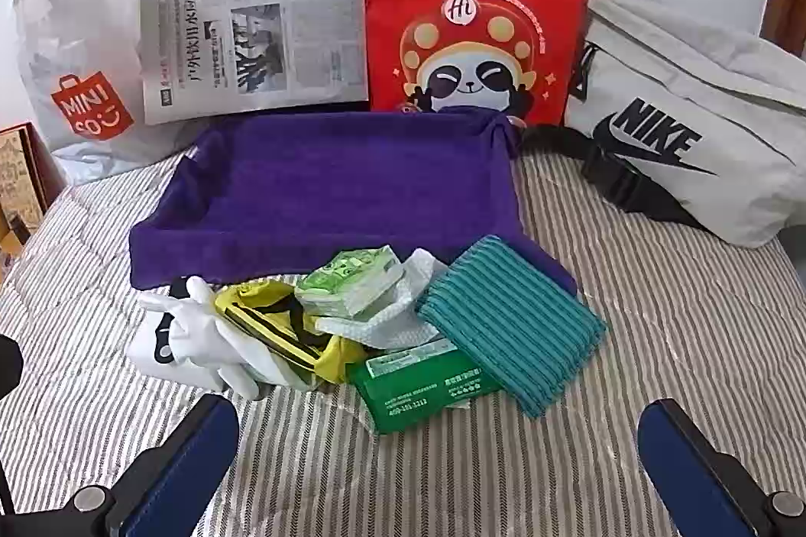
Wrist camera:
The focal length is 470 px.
[request] Nudge the dark green tissue pack at pixel (421, 386) a little rightward in the picture: are the white glove and the dark green tissue pack at pixel (421, 386) then further apart or closer together?
[reply] further apart
[request] Horizontally in the camera view, the space between the white glove and the light green tissue pack at pixel (352, 279) lies on which side of the light green tissue pack at pixel (352, 279), right or left?
[reply] left
